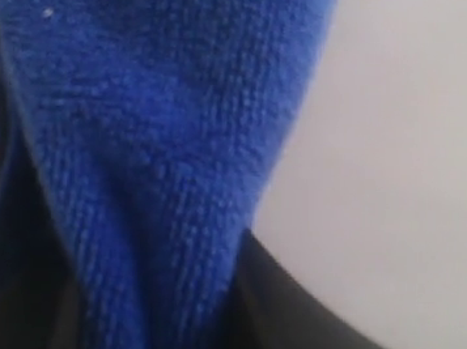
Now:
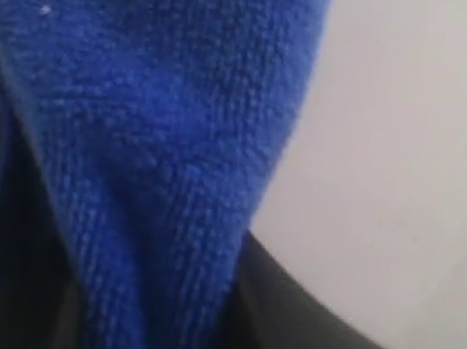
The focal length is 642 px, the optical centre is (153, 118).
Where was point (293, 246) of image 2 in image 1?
[438, 210]
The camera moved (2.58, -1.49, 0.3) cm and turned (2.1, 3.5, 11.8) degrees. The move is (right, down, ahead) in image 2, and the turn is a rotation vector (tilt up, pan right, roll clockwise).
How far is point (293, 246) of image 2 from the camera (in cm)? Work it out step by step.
Match in image 1: (438, 210)
Lens distortion: small
With the camera's turn undone = (438, 210) rotated by (-2.1, -3.5, -11.8) degrees = (408, 176)
Disparity in x = 408 − 293 = 115 px
Pixels from centre = 408 − 153 = 255 px
Depth = (focal length × move right − pixels from centre × move ahead) ÷ disparity = (642 × 2.58 − 255 × 0.3) ÷ 115 = (1656.36 − 76.5) ÷ 115 = 1579.86 ÷ 115 = 13.7 cm
